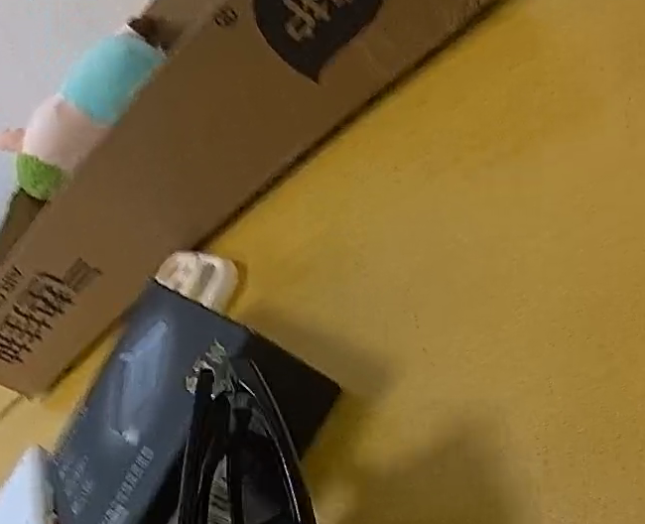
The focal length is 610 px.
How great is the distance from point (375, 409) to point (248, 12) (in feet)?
0.578

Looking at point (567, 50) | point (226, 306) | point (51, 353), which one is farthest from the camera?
point (51, 353)

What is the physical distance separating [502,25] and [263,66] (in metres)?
0.113

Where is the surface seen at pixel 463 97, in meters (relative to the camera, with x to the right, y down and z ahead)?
(0.063, -0.073, 0.252)

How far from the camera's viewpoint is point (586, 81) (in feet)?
0.680

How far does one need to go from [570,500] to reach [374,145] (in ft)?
0.613

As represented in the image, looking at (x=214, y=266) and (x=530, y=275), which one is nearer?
(x=530, y=275)

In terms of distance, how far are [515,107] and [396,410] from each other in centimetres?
12.8

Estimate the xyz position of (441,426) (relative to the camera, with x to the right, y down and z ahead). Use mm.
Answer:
(36, 46, 171)

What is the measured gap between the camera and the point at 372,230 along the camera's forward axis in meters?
0.247

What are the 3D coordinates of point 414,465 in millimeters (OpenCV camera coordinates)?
(28, 58, 169)

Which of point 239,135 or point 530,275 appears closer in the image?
point 530,275

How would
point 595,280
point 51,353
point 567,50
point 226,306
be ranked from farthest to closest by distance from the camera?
point 51,353 > point 226,306 > point 567,50 > point 595,280

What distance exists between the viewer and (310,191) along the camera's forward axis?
0.980 feet

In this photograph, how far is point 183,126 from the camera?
0.289 m

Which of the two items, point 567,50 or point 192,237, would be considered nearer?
point 567,50

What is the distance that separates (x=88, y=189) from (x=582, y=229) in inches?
9.61

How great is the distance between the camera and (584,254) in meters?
0.170

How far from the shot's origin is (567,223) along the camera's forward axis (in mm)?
181

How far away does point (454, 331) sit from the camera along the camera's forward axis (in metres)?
0.188

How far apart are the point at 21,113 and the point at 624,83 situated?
112.2 centimetres

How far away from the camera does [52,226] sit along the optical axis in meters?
0.324

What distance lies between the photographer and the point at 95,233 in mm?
332
